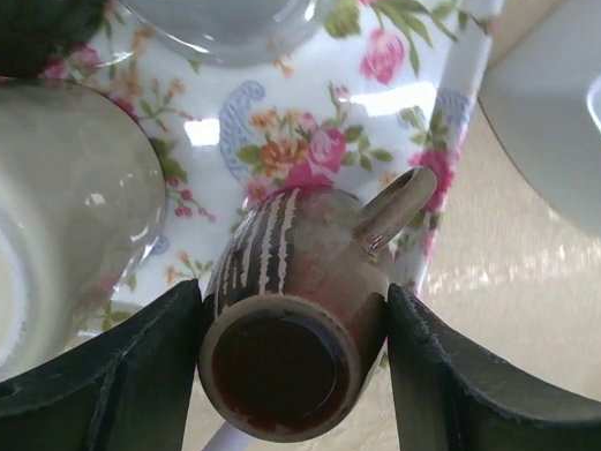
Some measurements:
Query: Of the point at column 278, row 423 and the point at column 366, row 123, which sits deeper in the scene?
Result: The point at column 366, row 123 is farther.
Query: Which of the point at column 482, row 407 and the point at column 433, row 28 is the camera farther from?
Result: That would be the point at column 433, row 28.
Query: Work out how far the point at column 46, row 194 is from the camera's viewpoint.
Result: Its depth is about 12.6cm.
